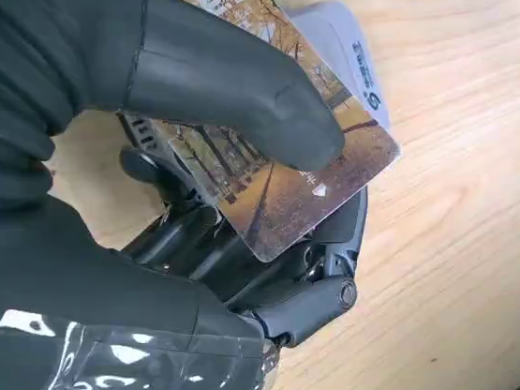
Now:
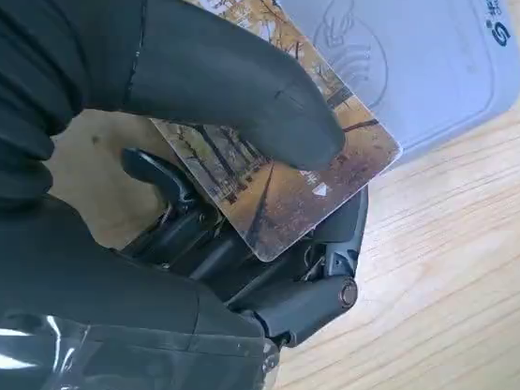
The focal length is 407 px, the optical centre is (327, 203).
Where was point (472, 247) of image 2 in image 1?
[368, 244]
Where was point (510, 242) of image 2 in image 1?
[395, 238]
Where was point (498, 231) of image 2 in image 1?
[386, 230]
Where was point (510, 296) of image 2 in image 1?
[396, 280]
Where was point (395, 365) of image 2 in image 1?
[315, 343]
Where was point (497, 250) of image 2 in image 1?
[386, 245]
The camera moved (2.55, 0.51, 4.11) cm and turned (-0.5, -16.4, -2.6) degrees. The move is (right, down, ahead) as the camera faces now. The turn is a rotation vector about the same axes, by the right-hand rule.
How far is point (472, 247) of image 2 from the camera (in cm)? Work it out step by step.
Same point in image 1: (368, 244)
Lens distortion: small
With the camera's turn undone = (368, 244) rotated by (0.5, 16.4, 2.6) degrees = (491, 248)
Disparity in x = 491 - 472 = 19 px
Pixels from centre = 491 - 327 = 164 px
Depth = (focal length · move right - pixels from centre · move ahead) / disparity = (407 · 2.55 - 164 · 4.11) / 19 = (1037.85 - 674.04) / 19 = 363.81 / 19 = 19.1 cm
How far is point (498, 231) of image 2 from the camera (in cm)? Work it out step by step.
Same point in image 1: (386, 230)
Lens distortion: small
With the camera's turn undone = (386, 230) rotated by (0.5, 16.4, 2.6) degrees = (512, 234)
Disparity in x = 512 - 498 = 14 px
Pixels from centre = 512 - 327 = 185 px
Depth = (focal length · move right - pixels from centre · move ahead) / disparity = (407 · 2.55 - 185 · 4.11) / 14 = (1037.85 - 760.35) / 14 = 277.5 / 14 = 19.8 cm
